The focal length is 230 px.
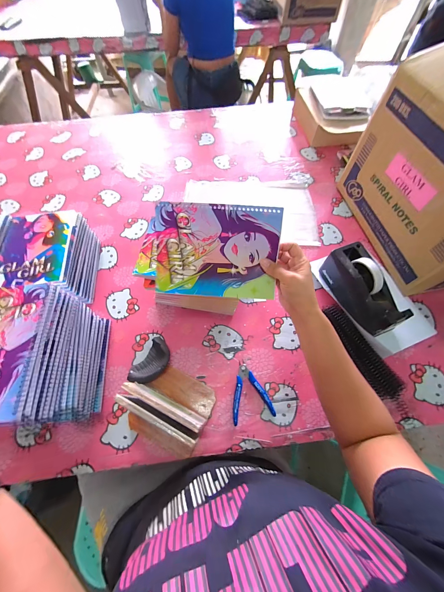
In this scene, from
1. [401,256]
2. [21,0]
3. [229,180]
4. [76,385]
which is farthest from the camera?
[21,0]

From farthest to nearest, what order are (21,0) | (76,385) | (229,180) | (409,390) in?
(21,0) > (229,180) > (409,390) > (76,385)

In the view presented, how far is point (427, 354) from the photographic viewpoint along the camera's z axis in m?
0.499

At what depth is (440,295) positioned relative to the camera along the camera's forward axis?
1.812ft

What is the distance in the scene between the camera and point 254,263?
1.219 ft

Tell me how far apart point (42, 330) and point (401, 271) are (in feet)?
2.447

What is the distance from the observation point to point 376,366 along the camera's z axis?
468 millimetres

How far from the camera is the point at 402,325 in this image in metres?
0.518

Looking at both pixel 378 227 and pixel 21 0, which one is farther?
pixel 21 0

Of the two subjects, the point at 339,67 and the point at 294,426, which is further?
the point at 339,67

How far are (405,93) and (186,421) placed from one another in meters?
0.767

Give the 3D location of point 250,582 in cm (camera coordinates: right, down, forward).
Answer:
(2.2, 22.2, 17.5)

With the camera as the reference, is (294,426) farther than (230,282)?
Yes

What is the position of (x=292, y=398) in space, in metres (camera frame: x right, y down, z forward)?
(0.148, 0.214, 0.474)

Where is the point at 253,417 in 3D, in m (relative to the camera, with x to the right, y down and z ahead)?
(0.063, 0.246, 0.459)

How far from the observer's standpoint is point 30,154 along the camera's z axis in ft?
2.751

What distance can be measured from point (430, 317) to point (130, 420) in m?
0.710

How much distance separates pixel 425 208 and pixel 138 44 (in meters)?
1.869

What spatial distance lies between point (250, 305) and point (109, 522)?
50.3 centimetres

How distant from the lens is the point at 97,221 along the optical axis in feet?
2.267

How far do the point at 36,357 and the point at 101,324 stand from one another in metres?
0.190

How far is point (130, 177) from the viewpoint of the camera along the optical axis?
777 mm

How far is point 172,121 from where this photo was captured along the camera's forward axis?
3.049 feet
